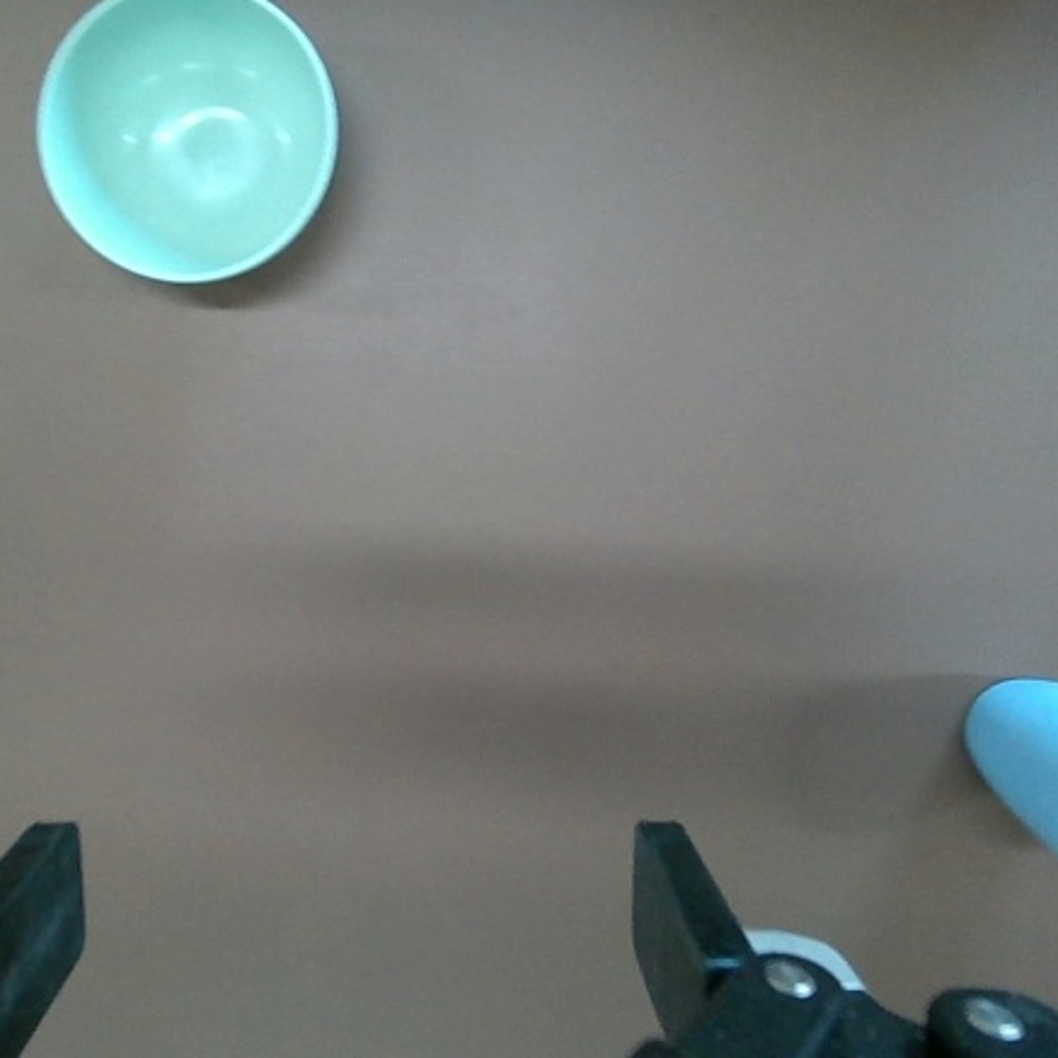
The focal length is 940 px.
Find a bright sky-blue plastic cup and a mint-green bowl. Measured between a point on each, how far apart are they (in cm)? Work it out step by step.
Bright sky-blue plastic cup: pixel (1032, 729), depth ≈ 42.2 cm
Mint-green bowl: pixel (187, 102), depth ≈ 45.6 cm
Offset across the image ≈ 49.2 cm
Depth offset = 45.6 - 42.2 = 3.4 cm
Distance = √(offset across the image² + depth offset²) = √(49.2² + 3.4²) = 49.3 cm
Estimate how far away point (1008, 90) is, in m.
0.450
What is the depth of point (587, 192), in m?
0.465
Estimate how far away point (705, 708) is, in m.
0.486
